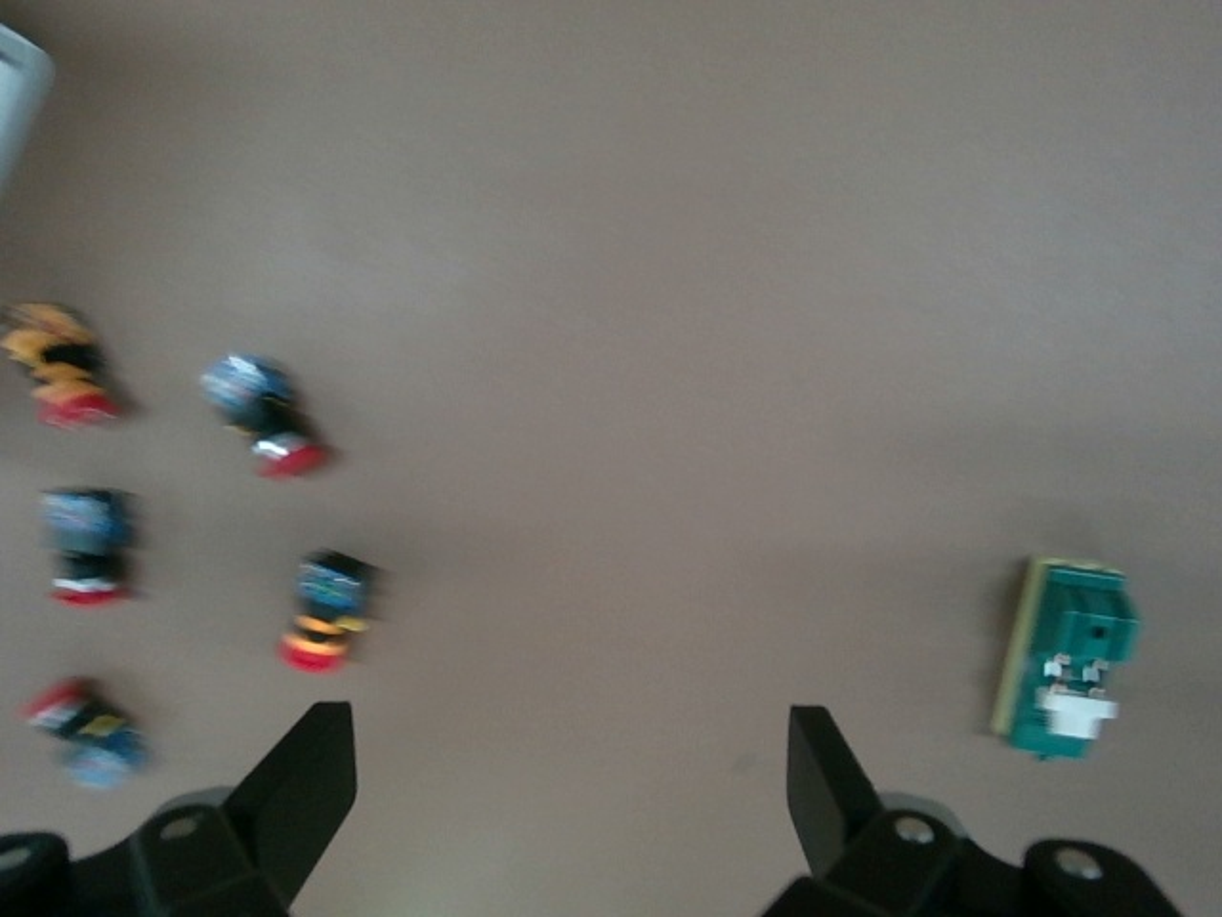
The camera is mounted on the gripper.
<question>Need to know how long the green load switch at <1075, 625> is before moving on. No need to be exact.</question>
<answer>12 cm</answer>
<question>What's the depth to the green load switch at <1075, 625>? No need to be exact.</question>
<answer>42 cm</answer>
